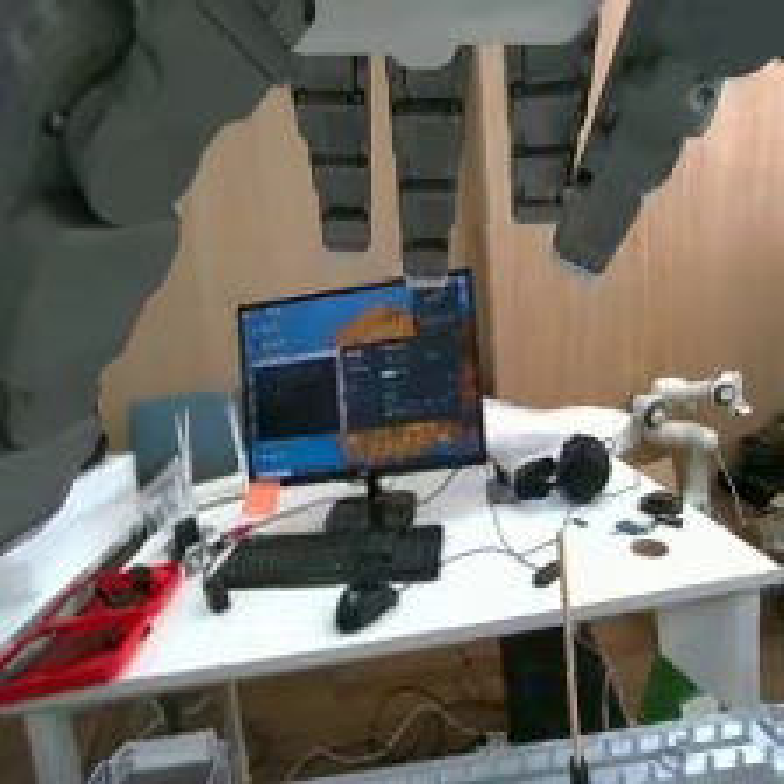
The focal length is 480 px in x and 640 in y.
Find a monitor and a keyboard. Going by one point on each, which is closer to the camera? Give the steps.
Monitor: at (369, 383), depth ~ 108.1 cm
Keyboard: at (411, 554), depth ~ 89.6 cm
Compare the depths: 89.6 < 108.1
Answer: keyboard
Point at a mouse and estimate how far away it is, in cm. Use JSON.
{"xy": [362, 607], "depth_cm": 74.7}
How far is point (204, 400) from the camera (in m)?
2.609
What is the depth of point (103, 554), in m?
1.174
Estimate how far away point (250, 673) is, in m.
0.715
